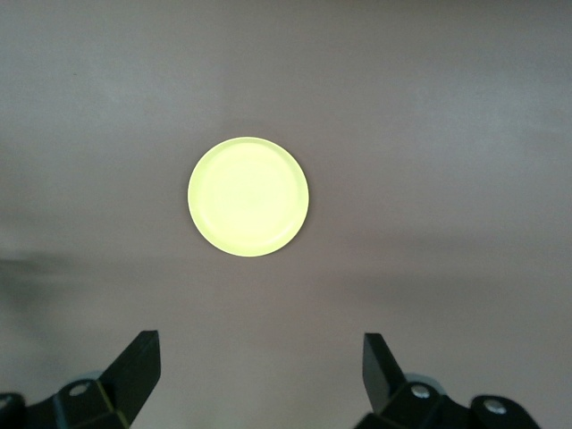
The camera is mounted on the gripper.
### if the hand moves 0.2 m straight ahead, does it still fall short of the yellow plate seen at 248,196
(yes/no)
yes

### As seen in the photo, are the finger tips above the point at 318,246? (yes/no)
No.

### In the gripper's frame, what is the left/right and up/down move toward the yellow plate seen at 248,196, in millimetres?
The gripper should go 47 mm to the left and 46 mm up.

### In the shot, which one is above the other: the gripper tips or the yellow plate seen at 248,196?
The yellow plate seen at 248,196 appears above the gripper tips in the shot.

